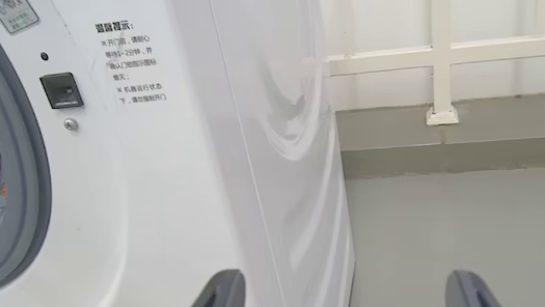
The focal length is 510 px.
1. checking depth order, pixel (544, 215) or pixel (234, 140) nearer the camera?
pixel (234, 140)
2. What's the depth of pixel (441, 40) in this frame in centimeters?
102.5
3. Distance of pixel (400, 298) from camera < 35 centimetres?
No
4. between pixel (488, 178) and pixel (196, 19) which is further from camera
pixel (488, 178)
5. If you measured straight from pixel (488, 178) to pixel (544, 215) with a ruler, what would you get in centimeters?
18.0
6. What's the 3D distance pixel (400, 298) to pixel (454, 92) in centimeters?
61.1
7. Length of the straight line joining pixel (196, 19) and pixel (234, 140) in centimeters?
7.8
